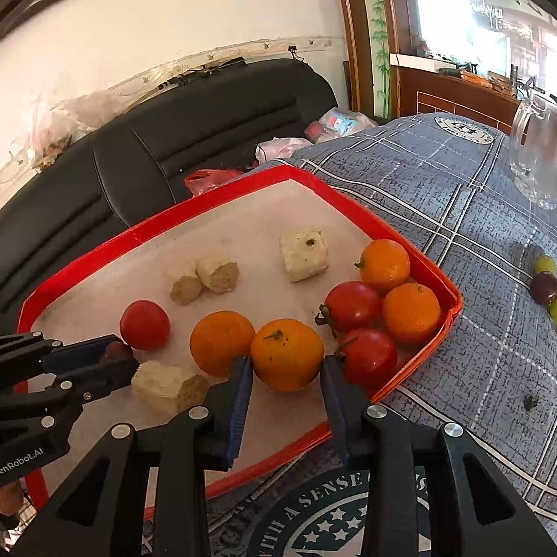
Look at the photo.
<question>Compute the norm of the vector from the tomato at [144, 324] to the red-rimmed white tray at [241, 217]. Answer in a sentence.</question>
<answer>The distance of the tomato at [144, 324] from the red-rimmed white tray at [241, 217] is about 5.1 in.</answer>
<question>The orange at [287, 352]: how wide? Answer in a sentence.</question>
<answer>To fit around the orange at [287, 352], the fingers should spread 1.3 in.</answer>
